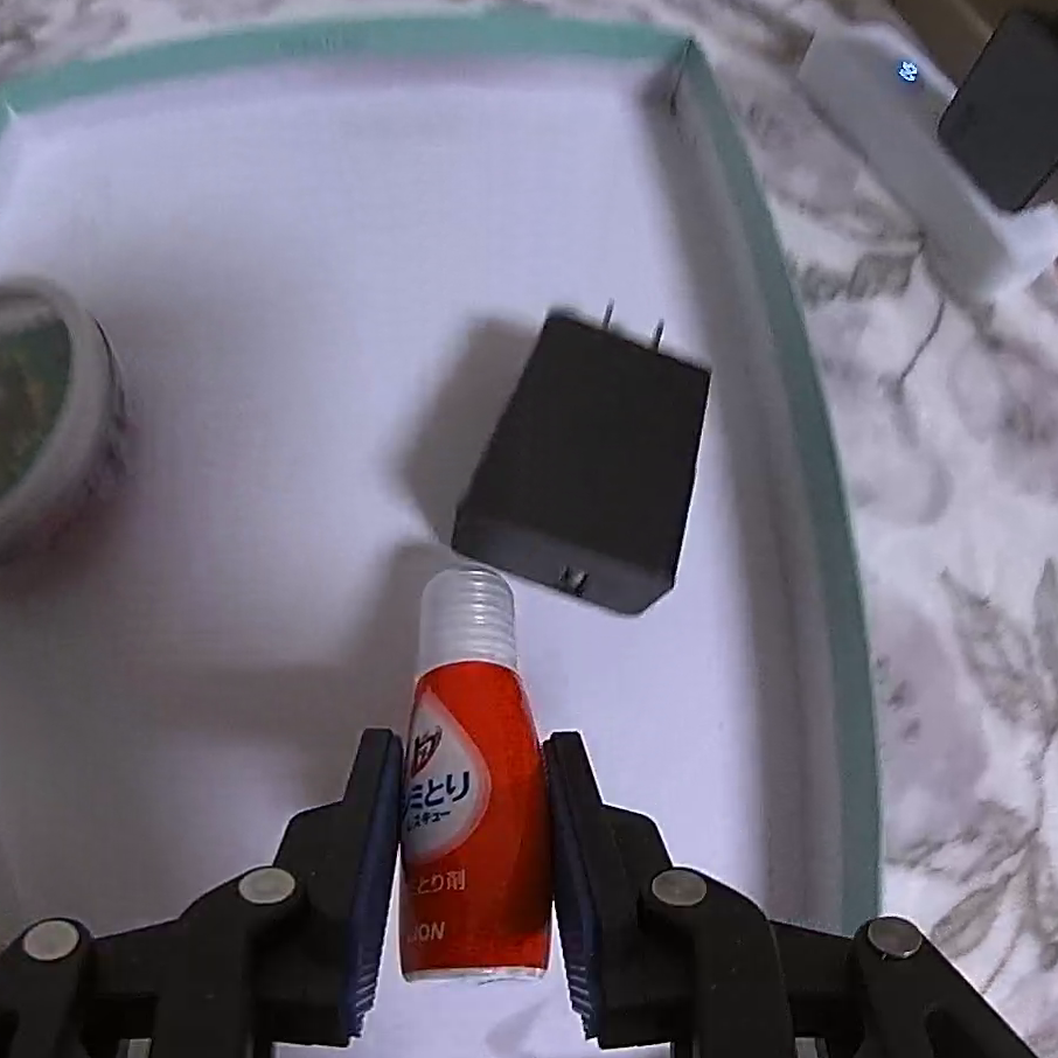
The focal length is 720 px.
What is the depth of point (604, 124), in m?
0.193
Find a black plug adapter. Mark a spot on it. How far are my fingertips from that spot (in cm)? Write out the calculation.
Where the fingertips would meet: pixel (469, 761), depth ≈ 12.9 cm
Black plug adapter: pixel (576, 501), depth ≈ 13.0 cm
Ahead = object depth − fingertip depth = 13.0 − 12.9 = 0.1 cm
Right of the fingertips ≈ 1.9 cm
Down from the fingertips ≈ -4.8 cm
Total distance = √(ahead² + right² + down²) = √(0.1² + 1.9² + (-4.8)²) = 5.2 cm
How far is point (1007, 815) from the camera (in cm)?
14.4
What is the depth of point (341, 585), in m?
0.154
